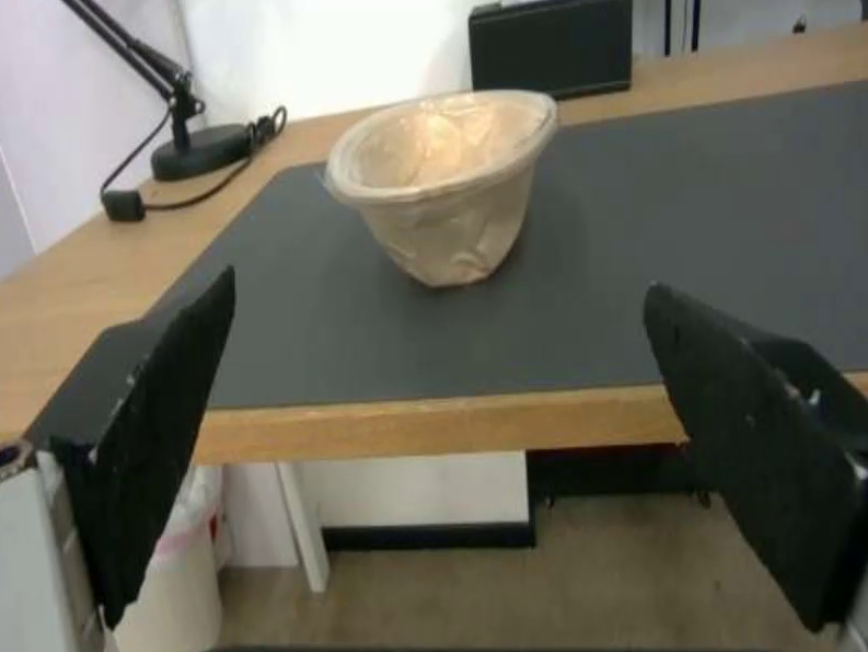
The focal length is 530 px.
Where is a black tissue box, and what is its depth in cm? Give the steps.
Pixel: (563, 46)
Edge pixels: (471, 55), (630, 34)
Apparent span = √((630 - 471)² + (55 - 34)²) = 160 px
Physical span ≈ 19.4 cm
Distance = focal length · physical span / apparent span = 530 · 19.4 / 160 = 64.3 cm
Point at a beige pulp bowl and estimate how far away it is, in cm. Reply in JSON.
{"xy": [417, 156], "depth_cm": 42.3}
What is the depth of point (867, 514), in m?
0.071
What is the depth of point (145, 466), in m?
0.089
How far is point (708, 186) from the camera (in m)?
0.400
